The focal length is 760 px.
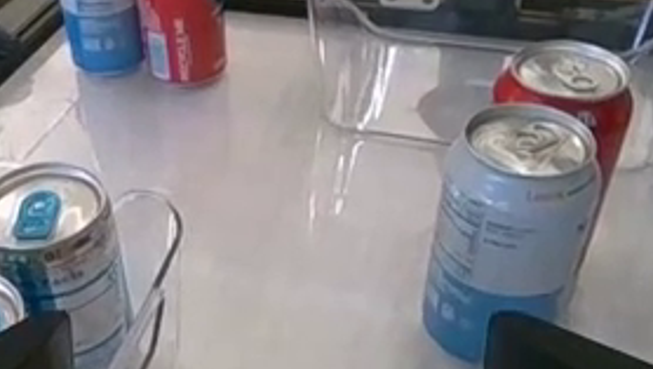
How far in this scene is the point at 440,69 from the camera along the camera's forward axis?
2.043 feet

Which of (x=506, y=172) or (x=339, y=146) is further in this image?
(x=339, y=146)

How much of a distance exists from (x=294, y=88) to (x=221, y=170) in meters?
0.118

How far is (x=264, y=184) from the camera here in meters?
0.521

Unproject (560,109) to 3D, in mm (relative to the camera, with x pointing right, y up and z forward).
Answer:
(109, 35, 381)

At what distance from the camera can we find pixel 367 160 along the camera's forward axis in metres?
0.542

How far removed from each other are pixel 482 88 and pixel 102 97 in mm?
301

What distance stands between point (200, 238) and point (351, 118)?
15.5 centimetres

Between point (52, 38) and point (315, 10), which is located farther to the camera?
point (52, 38)

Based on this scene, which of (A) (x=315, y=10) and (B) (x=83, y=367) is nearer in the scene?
(B) (x=83, y=367)

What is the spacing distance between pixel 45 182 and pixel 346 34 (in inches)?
11.26

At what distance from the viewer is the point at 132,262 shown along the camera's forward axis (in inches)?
13.09

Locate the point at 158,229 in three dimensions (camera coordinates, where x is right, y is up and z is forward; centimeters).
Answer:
(-7.7, -2.0, 33.9)

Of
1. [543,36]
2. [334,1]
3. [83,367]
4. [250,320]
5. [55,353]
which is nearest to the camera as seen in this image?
[55,353]

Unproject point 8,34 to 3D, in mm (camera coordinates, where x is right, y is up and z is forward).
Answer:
(-280, 133, 642)

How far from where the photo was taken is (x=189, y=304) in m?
0.434

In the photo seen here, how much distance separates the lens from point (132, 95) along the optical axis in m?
0.606

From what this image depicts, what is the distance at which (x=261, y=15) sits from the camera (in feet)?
2.350

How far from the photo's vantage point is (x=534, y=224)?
0.339 metres

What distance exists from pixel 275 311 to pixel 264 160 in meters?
0.142

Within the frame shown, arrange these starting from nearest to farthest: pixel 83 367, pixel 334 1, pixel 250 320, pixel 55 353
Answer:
1. pixel 55 353
2. pixel 83 367
3. pixel 250 320
4. pixel 334 1

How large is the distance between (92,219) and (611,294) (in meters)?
0.304

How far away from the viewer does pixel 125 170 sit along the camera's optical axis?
1.740ft
